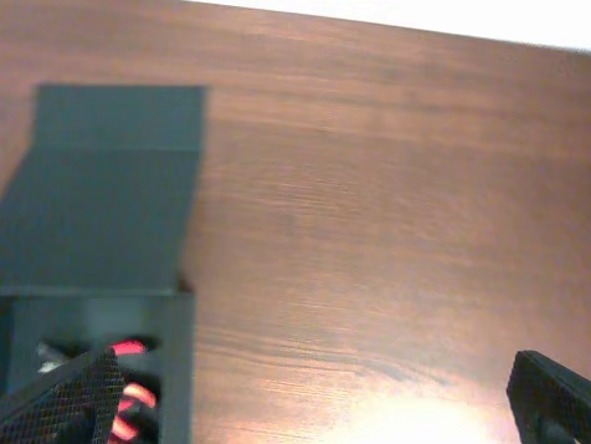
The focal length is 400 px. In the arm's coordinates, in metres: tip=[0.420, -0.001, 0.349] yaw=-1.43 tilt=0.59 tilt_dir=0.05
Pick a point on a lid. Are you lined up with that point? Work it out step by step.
Lid: at (85, 231)
Going straight down, the gripper lands at: (296, 305)
Offset right in the image ≈ -0.211 m
Offset up in the image ≈ 0.072 m
Image right, in the arm's axes = (cos(yaw), sin(yaw)) = (cos(-1.43), sin(-1.43)) = (0.140, -0.990)
Image up, in the arm's axes = (-sin(yaw), cos(yaw)) = (0.990, 0.140)
Move = offset right × image right + offset up × image up = -0.211 × (0.140, -0.990) + 0.072 × (0.990, 0.140) = (0.042, 0.219) m
Goal = tip + move = (0.420, -0.001) + (0.042, 0.219) = (0.462, 0.218) m
Distance to move = √(0.042² + 0.219²) = 0.223 m
Lined up (within 0.02 m)? 0.223 ≥ 0.02, so no
